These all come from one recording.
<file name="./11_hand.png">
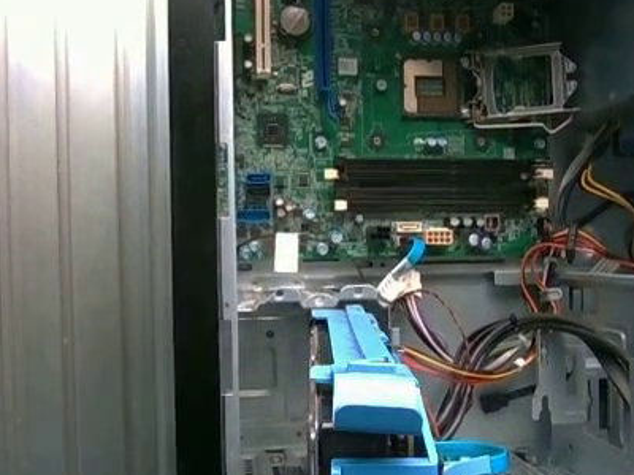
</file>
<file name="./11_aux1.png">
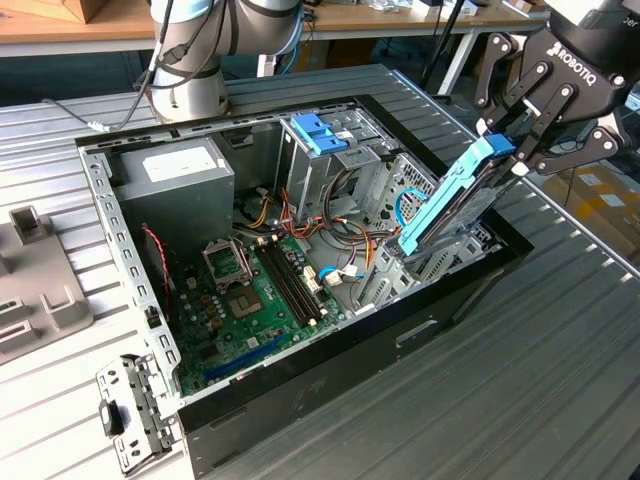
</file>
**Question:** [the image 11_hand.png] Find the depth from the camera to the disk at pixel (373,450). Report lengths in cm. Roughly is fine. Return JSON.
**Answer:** {"estimate_cm": 12}

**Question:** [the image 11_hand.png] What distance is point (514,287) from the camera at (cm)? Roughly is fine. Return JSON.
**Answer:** {"estimate_cm": 46}

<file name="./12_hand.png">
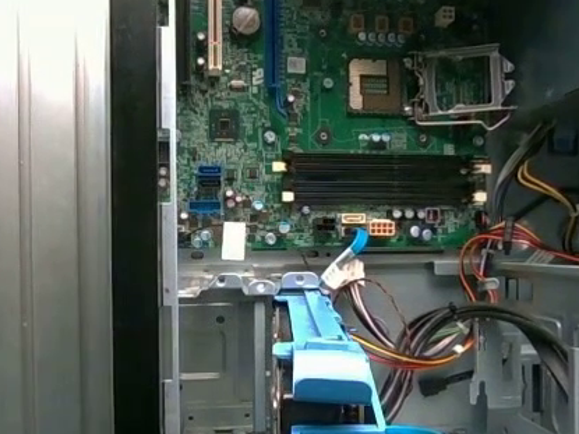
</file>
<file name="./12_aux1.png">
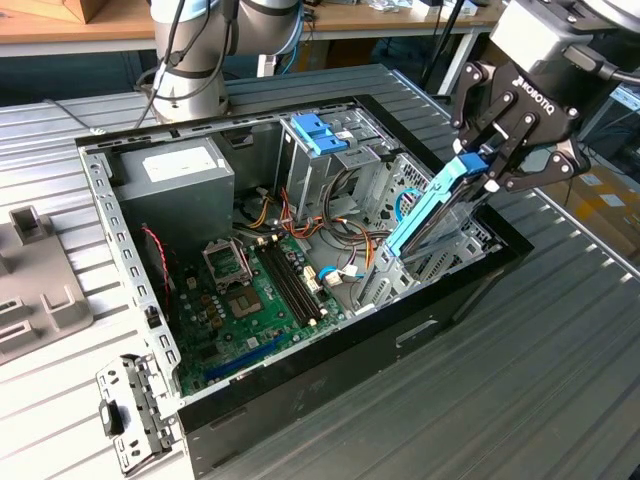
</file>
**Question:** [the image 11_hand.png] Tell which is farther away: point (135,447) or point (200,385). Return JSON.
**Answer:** {"estimate": "point (135,447)"}

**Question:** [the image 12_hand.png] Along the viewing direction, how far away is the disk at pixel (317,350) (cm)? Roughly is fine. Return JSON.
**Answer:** {"estimate_cm": 13}

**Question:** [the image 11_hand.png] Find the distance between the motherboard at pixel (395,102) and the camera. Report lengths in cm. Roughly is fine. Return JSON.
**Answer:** {"estimate_cm": 44}

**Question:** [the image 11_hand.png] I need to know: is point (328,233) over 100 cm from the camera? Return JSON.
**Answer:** {"estimate": false}

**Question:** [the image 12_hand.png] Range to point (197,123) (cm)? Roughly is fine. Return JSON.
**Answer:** {"estimate_cm": 39}

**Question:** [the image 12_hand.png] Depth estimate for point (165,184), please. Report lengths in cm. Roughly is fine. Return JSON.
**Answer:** {"estimate_cm": 23}

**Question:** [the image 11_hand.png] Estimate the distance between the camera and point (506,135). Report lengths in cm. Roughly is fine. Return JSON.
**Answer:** {"estimate_cm": 44}

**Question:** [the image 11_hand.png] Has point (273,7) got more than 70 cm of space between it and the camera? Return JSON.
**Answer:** {"estimate": false}

